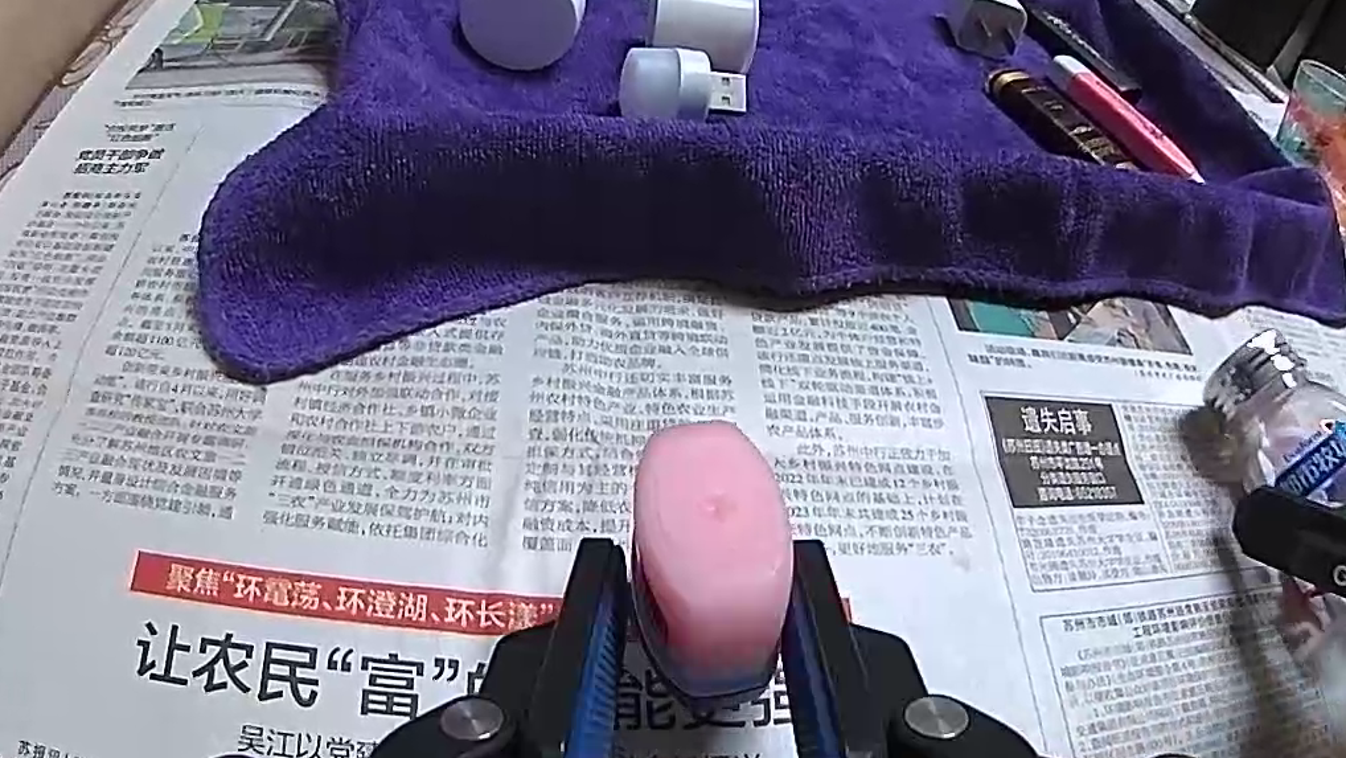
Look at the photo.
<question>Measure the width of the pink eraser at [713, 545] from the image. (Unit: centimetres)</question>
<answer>1.9 cm.</answer>
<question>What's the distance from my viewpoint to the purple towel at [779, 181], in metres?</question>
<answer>0.174 m.</answer>
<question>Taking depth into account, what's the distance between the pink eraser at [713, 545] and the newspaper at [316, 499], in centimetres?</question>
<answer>8.5 cm.</answer>
